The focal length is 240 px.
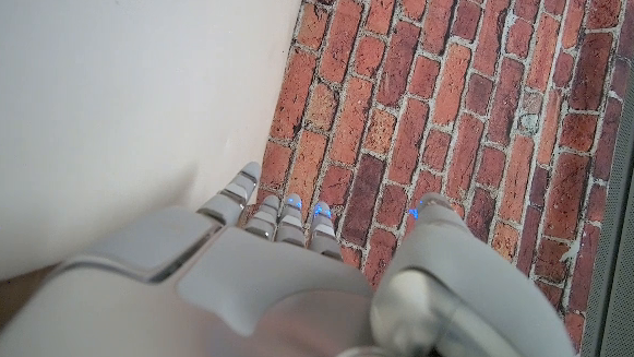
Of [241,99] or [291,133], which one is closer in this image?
[241,99]

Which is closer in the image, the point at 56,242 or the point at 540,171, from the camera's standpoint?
the point at 56,242

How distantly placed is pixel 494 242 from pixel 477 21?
0.480 meters

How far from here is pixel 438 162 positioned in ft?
1.816

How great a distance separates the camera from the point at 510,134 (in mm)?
575

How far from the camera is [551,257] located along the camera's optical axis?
0.568 meters

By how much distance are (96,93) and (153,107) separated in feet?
0.124

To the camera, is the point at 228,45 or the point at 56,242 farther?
the point at 228,45

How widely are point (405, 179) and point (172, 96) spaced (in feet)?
1.597

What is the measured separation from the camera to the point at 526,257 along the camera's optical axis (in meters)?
0.567

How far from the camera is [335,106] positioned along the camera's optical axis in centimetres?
54.1

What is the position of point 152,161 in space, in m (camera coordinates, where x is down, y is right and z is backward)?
(-0.010, -0.103, -0.152)

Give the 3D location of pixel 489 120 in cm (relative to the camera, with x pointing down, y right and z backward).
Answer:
(-12.4, 40.1, -57.2)

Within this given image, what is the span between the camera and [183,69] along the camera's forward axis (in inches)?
6.45

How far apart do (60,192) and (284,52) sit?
433 mm

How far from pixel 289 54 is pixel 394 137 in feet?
0.939

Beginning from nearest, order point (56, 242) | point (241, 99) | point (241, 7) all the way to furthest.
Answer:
point (56, 242) < point (241, 7) < point (241, 99)

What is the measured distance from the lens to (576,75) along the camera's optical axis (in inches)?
24.07

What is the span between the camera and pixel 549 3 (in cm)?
60.9

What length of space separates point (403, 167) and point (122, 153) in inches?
20.16

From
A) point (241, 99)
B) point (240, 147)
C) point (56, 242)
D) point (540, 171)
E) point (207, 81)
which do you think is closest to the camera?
point (56, 242)

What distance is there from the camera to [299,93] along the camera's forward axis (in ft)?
1.758

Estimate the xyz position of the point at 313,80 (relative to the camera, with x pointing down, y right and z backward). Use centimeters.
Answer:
(-19.9, -0.7, -54.1)
